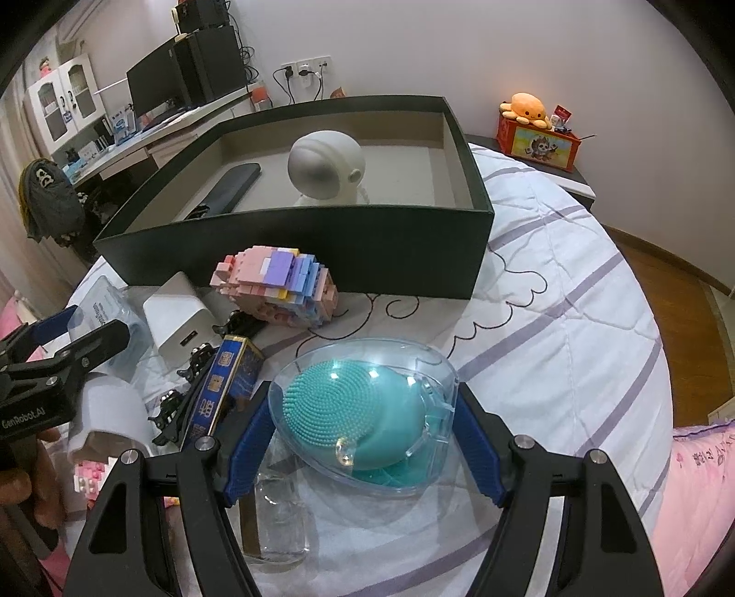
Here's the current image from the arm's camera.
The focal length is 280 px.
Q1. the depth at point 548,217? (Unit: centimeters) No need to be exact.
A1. 18 cm

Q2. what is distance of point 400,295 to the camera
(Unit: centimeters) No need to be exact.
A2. 15 cm

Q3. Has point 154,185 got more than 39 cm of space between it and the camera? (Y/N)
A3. N

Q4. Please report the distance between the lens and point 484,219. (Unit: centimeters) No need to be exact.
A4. 10 cm

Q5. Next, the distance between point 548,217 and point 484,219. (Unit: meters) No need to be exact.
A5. 0.13 m

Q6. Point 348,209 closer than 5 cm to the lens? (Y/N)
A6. N

